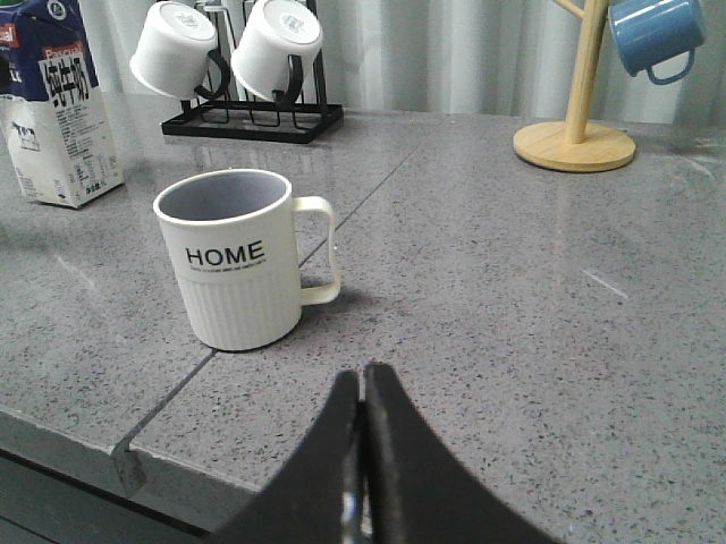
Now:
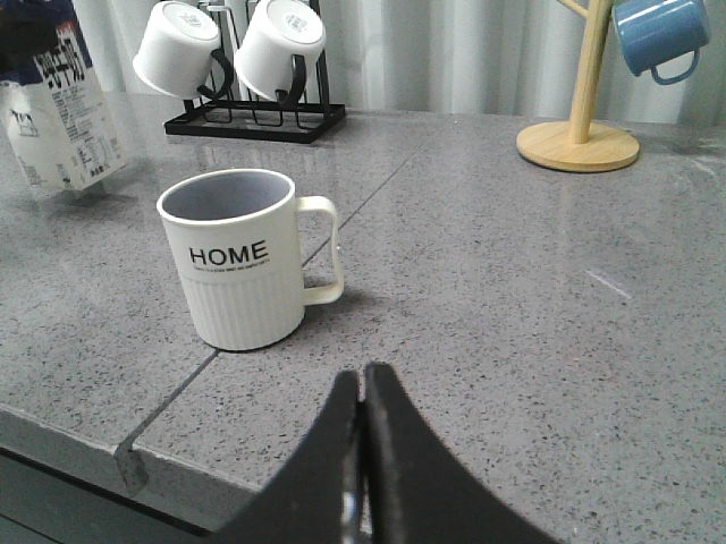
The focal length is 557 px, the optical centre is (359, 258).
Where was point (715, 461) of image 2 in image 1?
[710, 460]
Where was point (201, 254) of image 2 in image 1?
[197, 254]
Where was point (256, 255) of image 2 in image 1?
[253, 255]
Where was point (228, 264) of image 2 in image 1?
[225, 264]
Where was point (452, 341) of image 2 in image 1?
[448, 341]
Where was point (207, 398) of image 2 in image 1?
[203, 398]
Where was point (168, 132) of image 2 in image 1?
[165, 132]
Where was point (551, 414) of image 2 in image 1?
[547, 413]
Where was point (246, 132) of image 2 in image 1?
[243, 132]
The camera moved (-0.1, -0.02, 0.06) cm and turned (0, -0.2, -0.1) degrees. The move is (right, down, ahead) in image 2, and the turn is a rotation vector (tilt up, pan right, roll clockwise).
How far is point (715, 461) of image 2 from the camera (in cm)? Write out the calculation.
Match in image 1: (710, 460)
Lens distortion: small
Without the rotation = (710, 460) rotated by (0, 0.2, 0.1) degrees = (712, 461)
Shift in x = 712 - 715 = -3 px, too small to triangulate
Estimated depth ≈ 27.0 cm
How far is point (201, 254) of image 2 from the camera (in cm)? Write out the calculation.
Match in image 1: (197, 254)
Lens distortion: small
Without the rotation = (197, 254) rotated by (0, 0.2, 0.1) degrees = (199, 254)
Shift in x = 199 - 201 = -2 px, too small to triangulate
Estimated depth ≈ 32.2 cm
